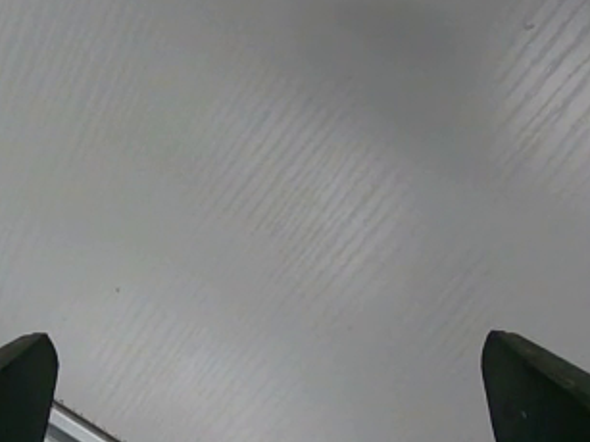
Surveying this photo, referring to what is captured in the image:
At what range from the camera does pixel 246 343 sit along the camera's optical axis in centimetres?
32.6

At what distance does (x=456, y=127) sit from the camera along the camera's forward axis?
27.7 centimetres

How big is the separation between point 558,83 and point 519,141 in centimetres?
2.4

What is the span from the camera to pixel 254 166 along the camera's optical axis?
0.295m

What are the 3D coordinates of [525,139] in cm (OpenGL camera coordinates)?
(8.3, 2.9, -27.4)

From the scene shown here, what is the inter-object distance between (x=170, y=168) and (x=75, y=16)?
0.221 feet

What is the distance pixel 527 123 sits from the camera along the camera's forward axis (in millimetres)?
272

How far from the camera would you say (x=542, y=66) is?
264 millimetres

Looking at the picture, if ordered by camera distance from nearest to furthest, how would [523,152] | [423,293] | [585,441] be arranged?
[585,441]
[523,152]
[423,293]

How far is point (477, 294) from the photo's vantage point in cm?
29.9

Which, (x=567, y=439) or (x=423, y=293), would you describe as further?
(x=423, y=293)

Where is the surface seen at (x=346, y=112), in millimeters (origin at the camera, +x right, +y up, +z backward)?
(19, 40, -281)

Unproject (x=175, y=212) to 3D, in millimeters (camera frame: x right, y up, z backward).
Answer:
(-49, 3, -308)

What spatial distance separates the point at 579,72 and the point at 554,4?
25mm

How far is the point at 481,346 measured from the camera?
0.306 m

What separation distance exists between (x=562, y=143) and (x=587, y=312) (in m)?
0.070

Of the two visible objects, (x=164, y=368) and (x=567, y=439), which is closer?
(x=567, y=439)

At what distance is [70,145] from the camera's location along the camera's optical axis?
1.002ft

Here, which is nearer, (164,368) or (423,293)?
(423,293)

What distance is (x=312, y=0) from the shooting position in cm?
26.9

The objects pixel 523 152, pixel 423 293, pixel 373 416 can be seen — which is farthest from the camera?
pixel 373 416

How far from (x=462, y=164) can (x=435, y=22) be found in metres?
0.052

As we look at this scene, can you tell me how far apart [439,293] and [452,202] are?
3.9 cm
